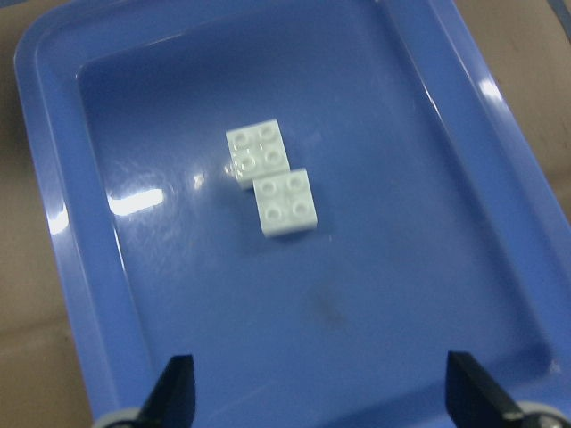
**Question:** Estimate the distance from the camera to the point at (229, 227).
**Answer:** Maybe 25.3 cm.

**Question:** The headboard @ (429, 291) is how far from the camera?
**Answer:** I don't see any headboard in this image.

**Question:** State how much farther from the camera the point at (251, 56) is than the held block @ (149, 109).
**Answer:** I can't spot any held block.

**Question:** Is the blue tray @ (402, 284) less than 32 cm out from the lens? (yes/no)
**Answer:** Yes

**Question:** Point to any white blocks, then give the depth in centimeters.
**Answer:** (285, 203), 23.4 cm

